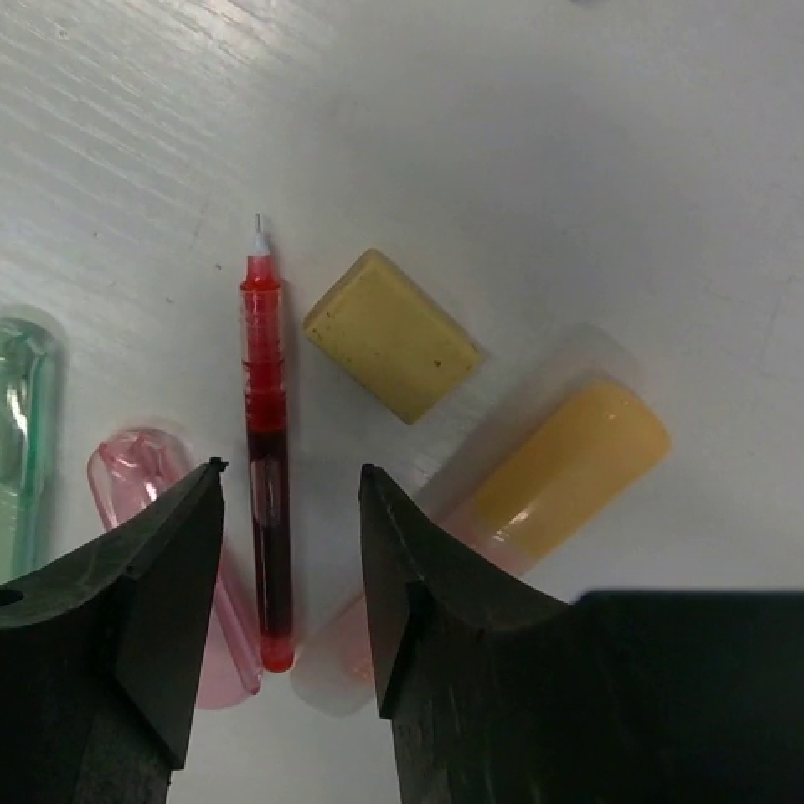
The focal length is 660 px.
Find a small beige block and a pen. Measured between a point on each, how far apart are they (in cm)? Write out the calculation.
Small beige block: at (376, 322), depth ≈ 13.5 cm
Pen: at (260, 288), depth ≈ 13.8 cm
Gap across the image ≈ 2.5 cm
Depth gap = 13.8 - 13.5 = 0.3 cm
Distance = √(gap across the image² + depth gap²) = √(2.5² + 0.3²) = 2.5 cm
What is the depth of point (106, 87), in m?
0.128
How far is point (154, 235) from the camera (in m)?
0.140
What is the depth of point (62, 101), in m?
0.129
